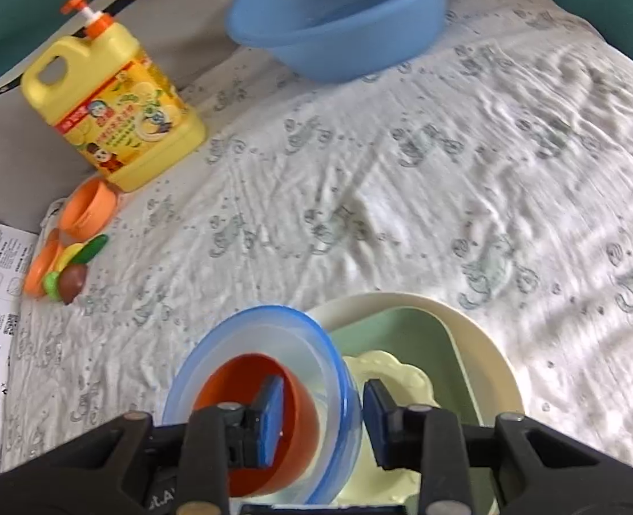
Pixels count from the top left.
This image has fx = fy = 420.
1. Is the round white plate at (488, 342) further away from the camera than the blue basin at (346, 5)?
No
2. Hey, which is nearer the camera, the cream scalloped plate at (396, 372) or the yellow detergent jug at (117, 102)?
The cream scalloped plate
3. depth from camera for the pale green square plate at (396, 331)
9.7 in
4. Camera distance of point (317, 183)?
14.7 in
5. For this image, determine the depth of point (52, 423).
14.7 in
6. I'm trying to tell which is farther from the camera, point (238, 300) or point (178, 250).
Point (178, 250)
